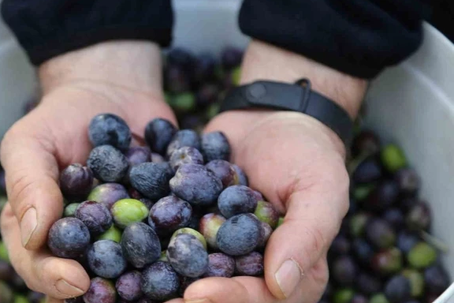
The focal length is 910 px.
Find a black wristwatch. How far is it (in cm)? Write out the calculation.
Location: (291, 103)
Edges: (231, 89), (352, 121)
Apparent size = √((352 − 231)² + (121 − 89)²) = 125 px
Physical size ≈ 6.9 cm
Depth = focal length × physical size ÷ apparent size = 910 × 6.9 ÷ 125 = 50.2 cm
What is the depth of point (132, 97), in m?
0.533
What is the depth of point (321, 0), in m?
0.493
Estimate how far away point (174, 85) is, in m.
0.638
